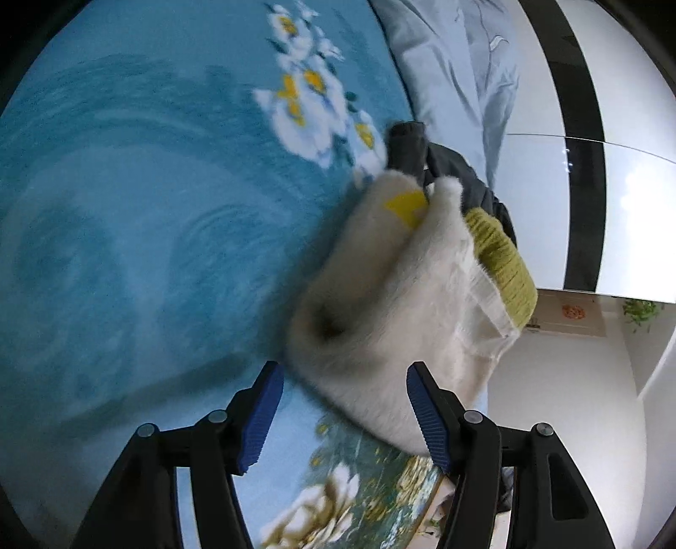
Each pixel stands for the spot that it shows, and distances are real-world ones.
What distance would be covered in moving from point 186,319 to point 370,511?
1.204 ft

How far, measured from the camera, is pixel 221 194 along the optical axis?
111mm

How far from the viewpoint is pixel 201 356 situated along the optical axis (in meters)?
0.108

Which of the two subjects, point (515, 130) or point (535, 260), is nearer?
point (515, 130)

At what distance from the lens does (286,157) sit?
142mm

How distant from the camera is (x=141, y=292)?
8.4cm

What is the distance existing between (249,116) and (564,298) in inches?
123.50

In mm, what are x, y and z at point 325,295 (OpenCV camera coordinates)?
(-10, 2, 163)

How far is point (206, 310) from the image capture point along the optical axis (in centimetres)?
11.0

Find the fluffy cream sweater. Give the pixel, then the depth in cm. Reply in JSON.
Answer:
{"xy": [392, 305], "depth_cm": 15.0}

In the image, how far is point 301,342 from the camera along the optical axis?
0.492 ft

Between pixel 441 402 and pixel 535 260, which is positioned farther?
pixel 535 260

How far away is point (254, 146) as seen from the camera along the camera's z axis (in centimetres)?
12.3

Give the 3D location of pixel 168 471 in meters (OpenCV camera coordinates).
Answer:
(-0.054, 0.056, 0.053)

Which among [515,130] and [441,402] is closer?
[441,402]

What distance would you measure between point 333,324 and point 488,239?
0.288 meters

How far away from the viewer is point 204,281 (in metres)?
0.109

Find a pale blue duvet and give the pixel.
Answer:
(456, 63)

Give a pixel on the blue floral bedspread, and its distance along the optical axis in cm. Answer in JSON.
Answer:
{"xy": [126, 211], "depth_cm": 7.4}

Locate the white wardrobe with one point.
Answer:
[626, 211]

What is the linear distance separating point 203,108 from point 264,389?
13.6cm
